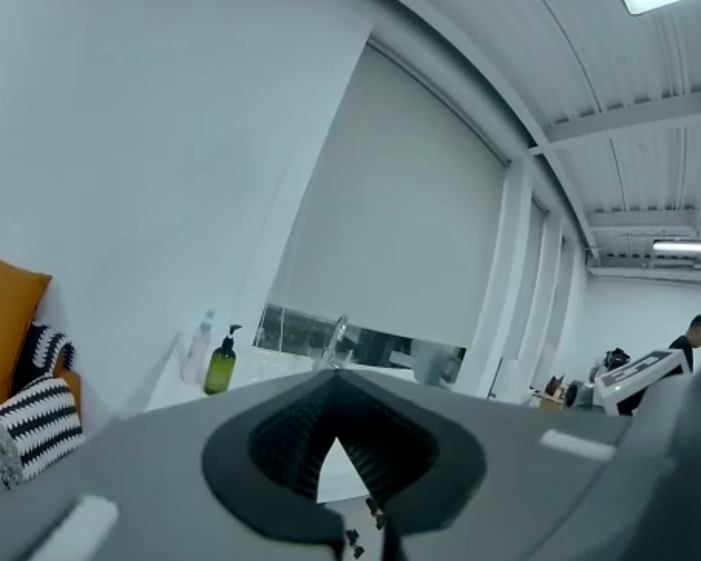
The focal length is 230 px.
Operator: Report the depth value at the surface at (x=216, y=303). Roughly is fine.
Robot: Around 69 cm.
Operator: How far is the soap bottle seen at (x=220, y=365) from me, looking through this camera? Roughly is fine. If something is missing from the image, reply 'None'.
Robot: Around 49 cm.
Operator: From the viewpoint of this shot, is the surface at (x=380, y=300) under 70 cm away? True or false?
Robot: False.
